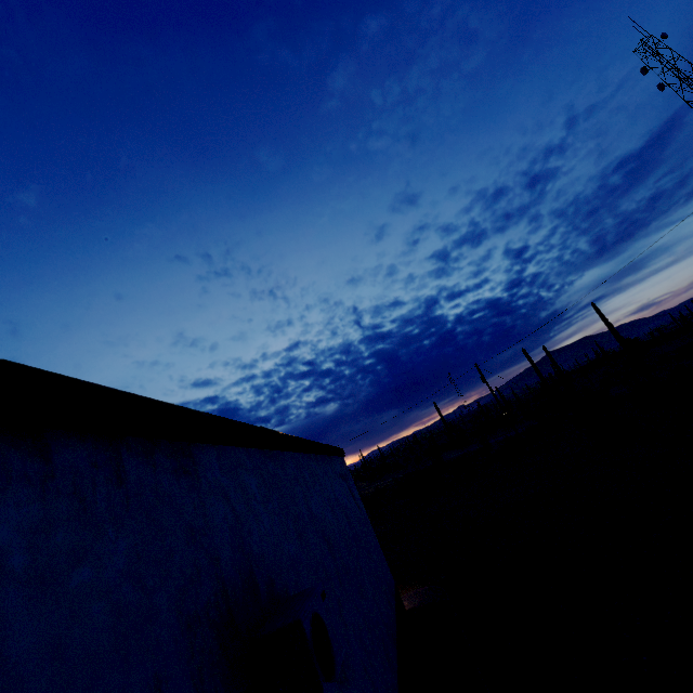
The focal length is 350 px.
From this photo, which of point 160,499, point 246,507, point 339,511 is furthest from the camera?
point 339,511

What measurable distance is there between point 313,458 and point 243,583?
448 cm

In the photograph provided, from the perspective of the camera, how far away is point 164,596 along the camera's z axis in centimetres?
189

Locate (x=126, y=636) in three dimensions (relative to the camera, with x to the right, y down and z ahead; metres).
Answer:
(-1.01, 1.32, 1.58)

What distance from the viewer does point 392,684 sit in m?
5.45

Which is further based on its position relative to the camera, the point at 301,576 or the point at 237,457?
the point at 301,576

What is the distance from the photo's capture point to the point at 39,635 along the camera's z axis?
1.27 metres

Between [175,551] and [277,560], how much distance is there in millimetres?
1617

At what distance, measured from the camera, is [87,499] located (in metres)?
1.70

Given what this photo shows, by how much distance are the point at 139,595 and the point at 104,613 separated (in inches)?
8.8

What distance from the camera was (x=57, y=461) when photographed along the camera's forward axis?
1638 mm

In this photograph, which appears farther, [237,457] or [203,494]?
[237,457]

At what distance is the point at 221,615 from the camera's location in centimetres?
228

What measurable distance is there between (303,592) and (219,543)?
967 millimetres

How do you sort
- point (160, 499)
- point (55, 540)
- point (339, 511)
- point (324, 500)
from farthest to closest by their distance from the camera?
1. point (339, 511)
2. point (324, 500)
3. point (160, 499)
4. point (55, 540)

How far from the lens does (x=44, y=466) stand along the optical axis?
5.14ft

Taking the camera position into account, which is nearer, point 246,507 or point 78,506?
point 78,506

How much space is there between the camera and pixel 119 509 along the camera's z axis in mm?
1861

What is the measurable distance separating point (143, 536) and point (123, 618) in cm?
40

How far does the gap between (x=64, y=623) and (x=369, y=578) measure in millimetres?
7235

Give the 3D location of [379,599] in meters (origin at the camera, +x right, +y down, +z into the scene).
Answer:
(0.70, 5.36, 7.34)

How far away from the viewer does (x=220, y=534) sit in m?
2.68

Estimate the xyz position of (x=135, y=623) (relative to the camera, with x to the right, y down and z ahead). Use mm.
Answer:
(-1009, 1326, 1660)
